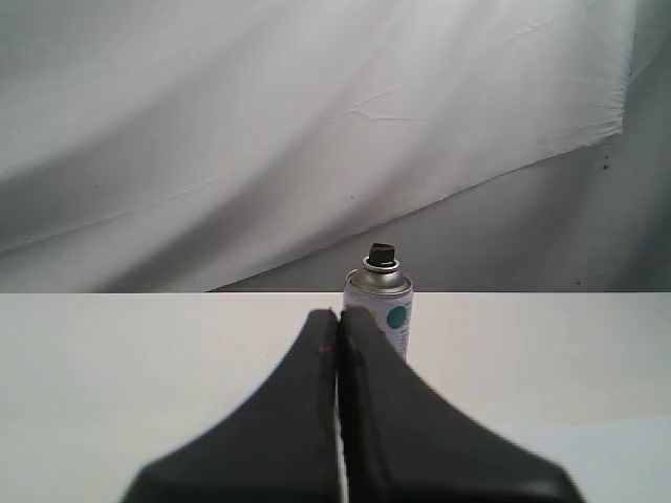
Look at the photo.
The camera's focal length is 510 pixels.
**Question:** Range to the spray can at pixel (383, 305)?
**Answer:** It's roughly 418 millimeters from the lens.

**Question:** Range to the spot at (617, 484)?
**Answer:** It's roughly 405 millimeters from the lens.

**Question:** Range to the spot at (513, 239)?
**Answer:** It's roughly 1071 millimeters from the lens.

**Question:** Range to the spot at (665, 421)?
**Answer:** It's roughly 480 millimeters from the lens.

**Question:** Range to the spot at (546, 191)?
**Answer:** It's roughly 1049 millimeters from the lens.

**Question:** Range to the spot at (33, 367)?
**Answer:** It's roughly 522 millimeters from the lens.

